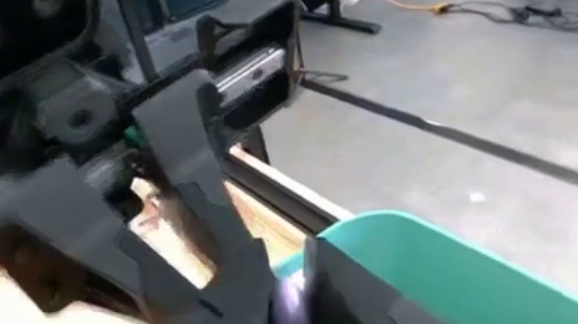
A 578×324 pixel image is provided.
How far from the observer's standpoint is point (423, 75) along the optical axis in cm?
253.0

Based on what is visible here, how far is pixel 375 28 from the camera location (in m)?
3.110

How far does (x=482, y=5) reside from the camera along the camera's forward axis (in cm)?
317.5

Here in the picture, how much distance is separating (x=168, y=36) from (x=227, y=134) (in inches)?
143.19

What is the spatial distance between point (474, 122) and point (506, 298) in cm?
194.4

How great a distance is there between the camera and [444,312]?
316 mm

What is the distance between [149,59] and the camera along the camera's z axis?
2.558 metres

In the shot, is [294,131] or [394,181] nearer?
[394,181]

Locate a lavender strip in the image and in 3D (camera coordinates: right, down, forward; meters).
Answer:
(286,307), at (-0.001, 0.026, 0.087)

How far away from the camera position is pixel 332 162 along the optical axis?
2.019m

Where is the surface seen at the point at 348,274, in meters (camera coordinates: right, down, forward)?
(0.010, 0.020, 0.085)

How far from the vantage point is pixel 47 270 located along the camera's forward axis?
0.134 m

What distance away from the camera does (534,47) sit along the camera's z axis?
2587 mm

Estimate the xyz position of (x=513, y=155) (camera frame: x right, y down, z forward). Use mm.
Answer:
(828, -22, 1868)

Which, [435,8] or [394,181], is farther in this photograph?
[435,8]

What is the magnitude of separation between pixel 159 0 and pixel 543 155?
2801 mm

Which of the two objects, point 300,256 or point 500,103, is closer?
point 300,256

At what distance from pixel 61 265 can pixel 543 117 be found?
2222 millimetres
